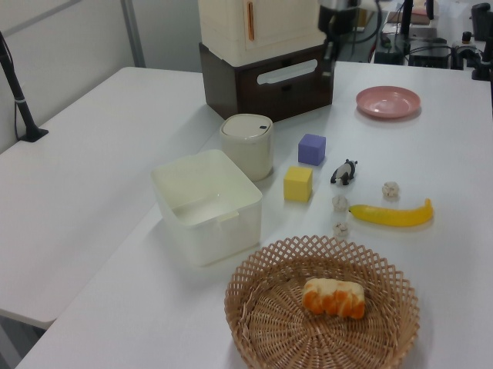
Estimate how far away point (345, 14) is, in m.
0.934
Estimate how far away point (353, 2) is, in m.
0.908
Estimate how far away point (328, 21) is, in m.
0.949
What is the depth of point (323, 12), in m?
0.947
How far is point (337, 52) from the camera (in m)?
1.004
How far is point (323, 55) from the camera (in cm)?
97.4
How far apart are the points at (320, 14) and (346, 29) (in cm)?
6.1
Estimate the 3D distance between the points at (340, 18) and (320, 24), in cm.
4.5
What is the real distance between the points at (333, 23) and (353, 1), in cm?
5.7
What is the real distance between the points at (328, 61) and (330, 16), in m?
0.088
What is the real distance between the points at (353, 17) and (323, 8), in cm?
6.4
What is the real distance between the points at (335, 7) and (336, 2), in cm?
0.9
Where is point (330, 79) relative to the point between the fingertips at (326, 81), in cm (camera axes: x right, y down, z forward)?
0.6, -0.2, -1.4
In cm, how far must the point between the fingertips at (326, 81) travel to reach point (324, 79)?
1.9
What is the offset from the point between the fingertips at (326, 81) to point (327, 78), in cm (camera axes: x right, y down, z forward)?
-0.2, -0.4, -2.2
